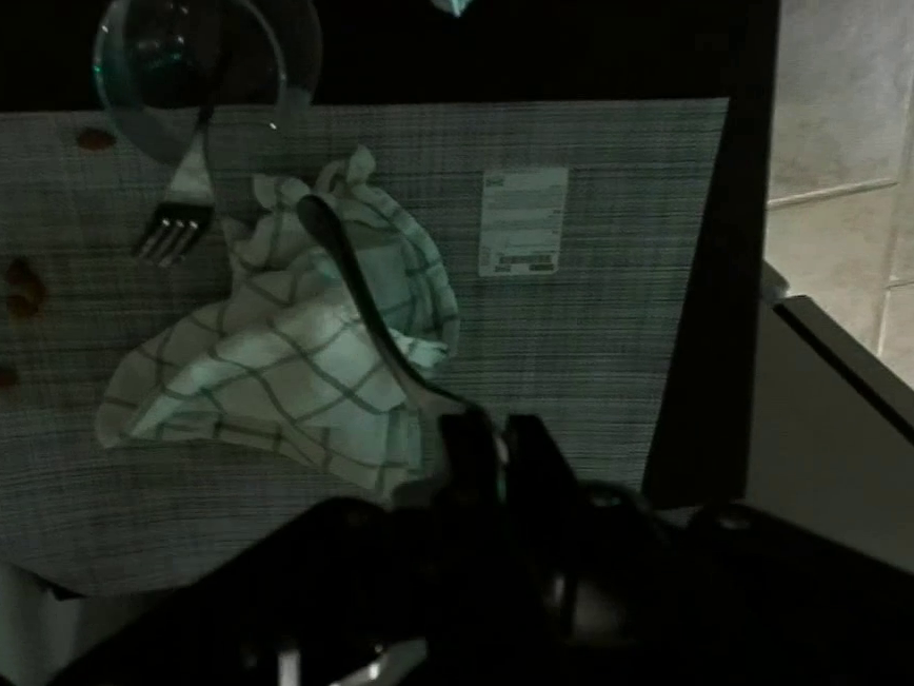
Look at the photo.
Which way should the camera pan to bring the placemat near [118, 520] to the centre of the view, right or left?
left
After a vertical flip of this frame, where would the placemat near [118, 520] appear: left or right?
left
